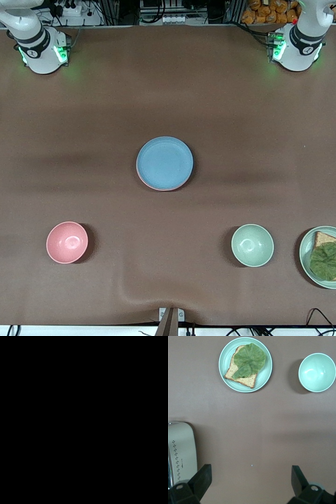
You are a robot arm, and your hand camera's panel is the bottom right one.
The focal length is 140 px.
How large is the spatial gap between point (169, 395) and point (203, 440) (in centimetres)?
22.3

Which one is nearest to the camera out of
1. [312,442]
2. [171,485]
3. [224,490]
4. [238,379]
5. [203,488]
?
[203,488]

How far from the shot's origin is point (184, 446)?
0.482m

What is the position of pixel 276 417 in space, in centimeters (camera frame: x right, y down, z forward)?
(10.1, -1.1, 54.7)

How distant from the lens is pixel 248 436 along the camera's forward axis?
0.562 meters

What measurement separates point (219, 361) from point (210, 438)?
0.308 metres

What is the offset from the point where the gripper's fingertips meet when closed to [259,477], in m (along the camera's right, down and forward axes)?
(0.031, 0.182, 0.414)

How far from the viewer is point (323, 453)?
55.3cm

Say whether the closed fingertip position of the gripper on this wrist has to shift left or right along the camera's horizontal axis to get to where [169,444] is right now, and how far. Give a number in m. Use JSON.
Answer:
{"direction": "left", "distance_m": 0.243}

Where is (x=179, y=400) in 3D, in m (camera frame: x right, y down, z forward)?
(-0.290, -0.079, 0.561)

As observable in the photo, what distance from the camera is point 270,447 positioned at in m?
0.561

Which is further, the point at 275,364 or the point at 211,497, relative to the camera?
the point at 211,497

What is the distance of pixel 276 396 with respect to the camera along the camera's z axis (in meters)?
0.538

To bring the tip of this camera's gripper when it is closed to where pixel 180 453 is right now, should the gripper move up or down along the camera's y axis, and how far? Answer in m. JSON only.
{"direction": "down", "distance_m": 0.046}

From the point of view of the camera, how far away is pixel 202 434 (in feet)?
1.875

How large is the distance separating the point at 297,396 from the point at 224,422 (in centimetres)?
30.9

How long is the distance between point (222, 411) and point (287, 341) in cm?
36.9

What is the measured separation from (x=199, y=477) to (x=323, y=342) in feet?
2.006

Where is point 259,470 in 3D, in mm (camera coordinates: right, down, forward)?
(34, 217, 575)

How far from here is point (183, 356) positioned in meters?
0.542

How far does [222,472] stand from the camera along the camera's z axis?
1.920 feet

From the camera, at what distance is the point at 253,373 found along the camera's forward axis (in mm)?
509

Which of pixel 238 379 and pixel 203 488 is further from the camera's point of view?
pixel 238 379

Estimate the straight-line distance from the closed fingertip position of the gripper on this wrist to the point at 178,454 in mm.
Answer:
370

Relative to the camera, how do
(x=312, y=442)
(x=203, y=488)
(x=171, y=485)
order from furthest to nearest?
(x=312, y=442) → (x=171, y=485) → (x=203, y=488)

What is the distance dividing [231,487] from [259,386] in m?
0.440

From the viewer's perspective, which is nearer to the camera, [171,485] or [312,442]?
[171,485]
